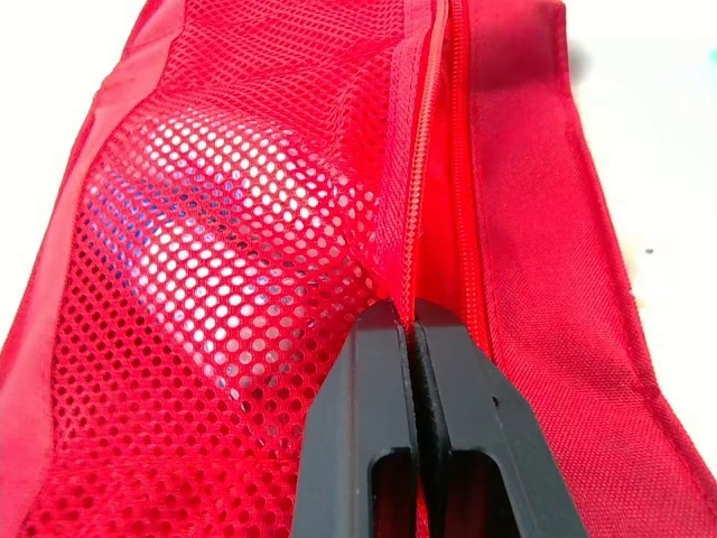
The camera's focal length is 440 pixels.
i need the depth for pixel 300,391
0.10 meters
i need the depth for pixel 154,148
0.14 meters
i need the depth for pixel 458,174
0.12 meters
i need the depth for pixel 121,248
0.12 meters
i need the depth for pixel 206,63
0.16 meters
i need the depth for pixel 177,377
0.11 meters
